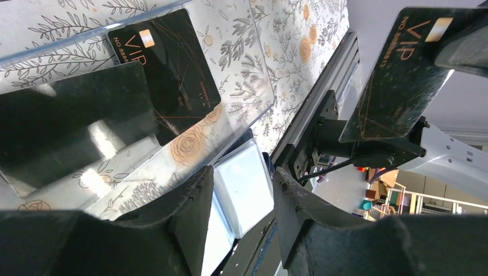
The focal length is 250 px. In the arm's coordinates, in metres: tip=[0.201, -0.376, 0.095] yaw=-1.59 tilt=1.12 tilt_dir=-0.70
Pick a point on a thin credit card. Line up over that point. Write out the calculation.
Thin credit card: pixel (158, 42)
Where the gripper would land: (159, 157)
Gap right in the image ≈ -0.005 m
Gap up in the image ≈ 0.088 m
Image right, in the arm's axes = (cos(yaw), sin(yaw)) = (cos(-1.59), sin(-1.59)) = (-0.019, -1.000)
Image up, in the arm's axes = (-sin(yaw), cos(yaw)) = (1.000, -0.019)
Move = gap right × image right + gap up × image up = -0.005 × (-0.019, -1.000) + 0.088 × (1.000, -0.019) = (0.088, 0.003) m
Target = tip + move = (0.201, -0.376) + (0.088, 0.003) = (0.289, -0.373) m
Distance to move = √(0.088² + 0.003²) = 0.088 m
Lined up to begin with (within 0.02 m)? 0.088 ≥ 0.02, so no
